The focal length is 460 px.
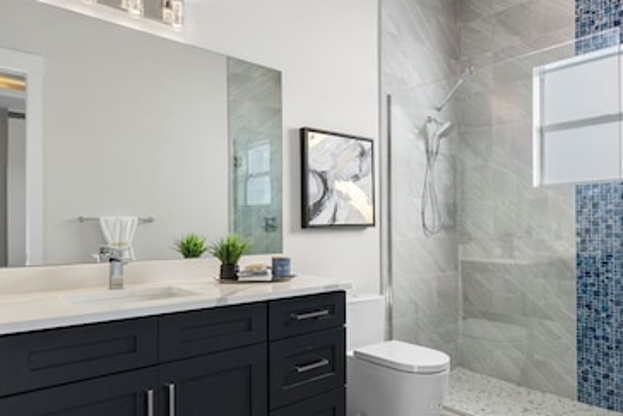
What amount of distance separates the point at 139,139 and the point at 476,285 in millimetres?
2248

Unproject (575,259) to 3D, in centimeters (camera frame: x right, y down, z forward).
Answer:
(160, 32, 275)

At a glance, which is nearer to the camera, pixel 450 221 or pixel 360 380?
pixel 360 380

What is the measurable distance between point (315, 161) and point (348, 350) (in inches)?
43.6

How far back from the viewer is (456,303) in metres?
3.12

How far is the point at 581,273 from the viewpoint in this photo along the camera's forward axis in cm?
275

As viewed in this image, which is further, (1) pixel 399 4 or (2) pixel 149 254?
(1) pixel 399 4

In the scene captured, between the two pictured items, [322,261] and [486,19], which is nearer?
[322,261]

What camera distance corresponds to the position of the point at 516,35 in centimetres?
339

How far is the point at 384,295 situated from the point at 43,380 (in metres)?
2.19

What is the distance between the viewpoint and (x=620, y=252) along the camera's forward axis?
2.71 m

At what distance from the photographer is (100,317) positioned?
4.52 ft

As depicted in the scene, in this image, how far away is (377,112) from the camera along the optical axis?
3152 millimetres

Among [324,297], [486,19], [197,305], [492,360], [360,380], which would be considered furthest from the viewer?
[486,19]

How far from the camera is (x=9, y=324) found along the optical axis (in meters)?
1.22

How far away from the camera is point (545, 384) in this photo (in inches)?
109

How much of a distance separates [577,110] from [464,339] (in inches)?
62.2

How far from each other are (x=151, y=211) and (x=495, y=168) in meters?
2.09

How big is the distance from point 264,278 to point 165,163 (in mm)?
705

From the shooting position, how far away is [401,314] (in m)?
3.08

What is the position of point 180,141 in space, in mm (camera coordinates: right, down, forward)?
(-619, -310, 2214)

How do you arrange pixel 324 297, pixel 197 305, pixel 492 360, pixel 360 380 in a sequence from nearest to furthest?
pixel 197 305 < pixel 324 297 < pixel 360 380 < pixel 492 360

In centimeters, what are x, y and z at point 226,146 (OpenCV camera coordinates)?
(-43, -31, 237)
